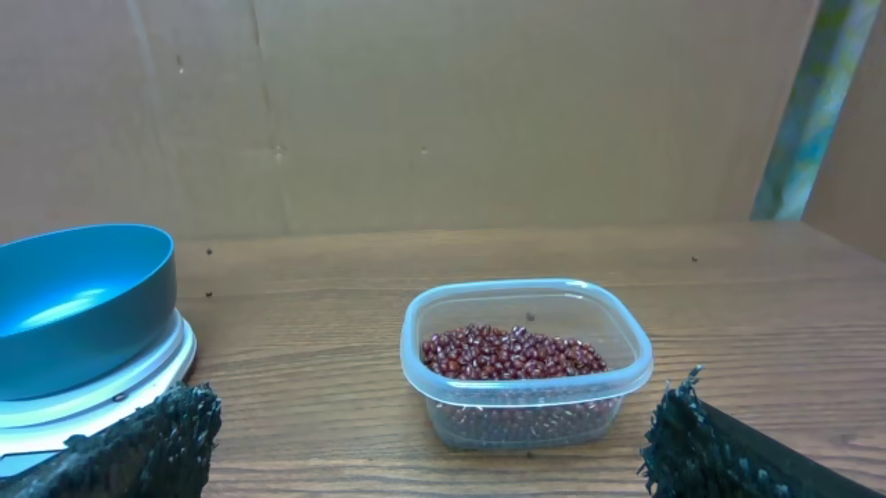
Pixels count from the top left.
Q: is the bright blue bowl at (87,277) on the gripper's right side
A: No
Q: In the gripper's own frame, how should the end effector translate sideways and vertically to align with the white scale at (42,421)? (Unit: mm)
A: Move 258 mm left and 151 mm down.
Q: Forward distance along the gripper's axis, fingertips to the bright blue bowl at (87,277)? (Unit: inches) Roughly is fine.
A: 11 in along the approach axis.
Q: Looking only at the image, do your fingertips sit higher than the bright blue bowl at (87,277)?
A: No.
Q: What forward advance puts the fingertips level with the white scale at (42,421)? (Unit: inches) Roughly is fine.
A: Looks like 6 in.
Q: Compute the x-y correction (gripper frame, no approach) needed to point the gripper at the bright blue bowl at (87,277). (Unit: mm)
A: It's 313 mm left and 117 mm down.
